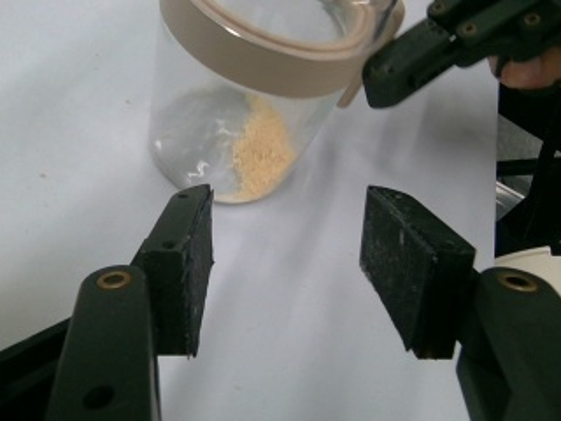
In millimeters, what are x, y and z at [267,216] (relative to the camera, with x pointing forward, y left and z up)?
(194, 7, -3)

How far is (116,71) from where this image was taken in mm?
206

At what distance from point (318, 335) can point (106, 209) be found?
11.1 cm

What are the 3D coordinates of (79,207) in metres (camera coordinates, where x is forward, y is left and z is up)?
(0.162, 0.089, 0.001)

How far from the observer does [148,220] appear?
0.560 ft

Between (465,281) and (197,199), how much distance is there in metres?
0.064

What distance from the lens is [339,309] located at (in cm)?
18.3

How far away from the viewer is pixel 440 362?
0.189m

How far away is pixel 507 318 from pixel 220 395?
0.116m

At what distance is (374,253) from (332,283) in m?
0.091

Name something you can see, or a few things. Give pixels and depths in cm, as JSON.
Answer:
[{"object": "jar", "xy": [246, 113], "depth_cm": 11.9}]

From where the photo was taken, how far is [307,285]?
0.184m

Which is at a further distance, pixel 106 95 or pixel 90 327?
pixel 106 95

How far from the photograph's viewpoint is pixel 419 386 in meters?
0.180

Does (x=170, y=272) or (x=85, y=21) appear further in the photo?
(x=85, y=21)

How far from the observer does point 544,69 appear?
194 mm

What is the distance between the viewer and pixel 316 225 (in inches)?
7.97

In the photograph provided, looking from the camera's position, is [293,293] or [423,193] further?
[423,193]
